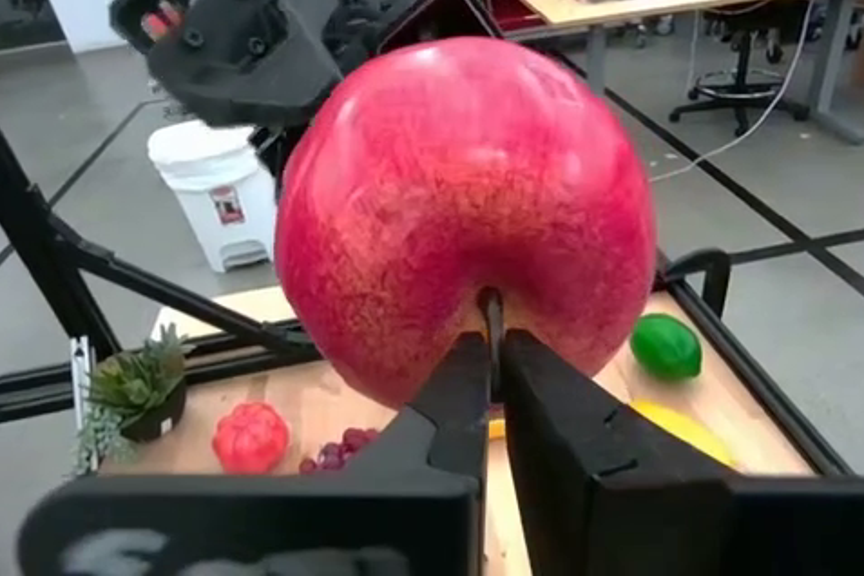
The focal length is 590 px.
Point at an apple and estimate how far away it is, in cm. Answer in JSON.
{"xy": [464, 183], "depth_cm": 10.6}
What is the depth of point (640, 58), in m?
4.138
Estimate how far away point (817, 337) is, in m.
1.785
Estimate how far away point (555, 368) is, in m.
0.086
